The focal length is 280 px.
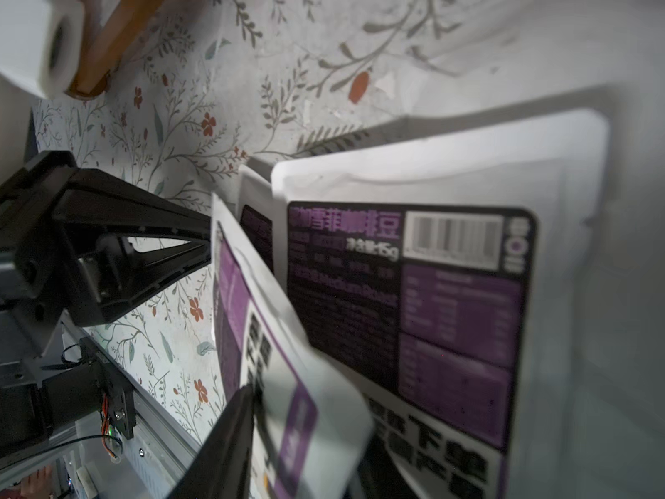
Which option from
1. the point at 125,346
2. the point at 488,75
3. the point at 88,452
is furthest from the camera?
the point at 88,452

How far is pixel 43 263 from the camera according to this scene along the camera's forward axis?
90 mm

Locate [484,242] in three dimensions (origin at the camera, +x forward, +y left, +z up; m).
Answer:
(0.075, -0.037, 0.002)

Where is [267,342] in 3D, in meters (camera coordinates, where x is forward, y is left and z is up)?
(0.096, 0.024, -0.030)

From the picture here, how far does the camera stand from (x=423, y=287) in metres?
0.083

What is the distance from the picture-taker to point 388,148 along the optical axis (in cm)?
8.6

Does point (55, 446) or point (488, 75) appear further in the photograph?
point (55, 446)

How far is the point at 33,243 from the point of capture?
3.34 inches

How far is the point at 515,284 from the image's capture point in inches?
2.90

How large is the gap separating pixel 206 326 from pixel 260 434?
12.0 centimetres

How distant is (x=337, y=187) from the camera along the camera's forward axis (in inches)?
3.87

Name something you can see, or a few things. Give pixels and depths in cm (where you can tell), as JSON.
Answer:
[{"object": "flat purple pouch", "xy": [426, 311]}, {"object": "lifted purple pouch", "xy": [254, 328], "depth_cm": 10.3}]

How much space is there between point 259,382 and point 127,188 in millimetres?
99

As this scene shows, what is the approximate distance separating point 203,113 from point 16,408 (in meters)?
0.377

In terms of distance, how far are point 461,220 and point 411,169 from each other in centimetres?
1.9

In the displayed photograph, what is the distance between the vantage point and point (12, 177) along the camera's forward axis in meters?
0.098

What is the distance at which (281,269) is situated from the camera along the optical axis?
122 millimetres

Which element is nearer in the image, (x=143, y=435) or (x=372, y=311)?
(x=372, y=311)
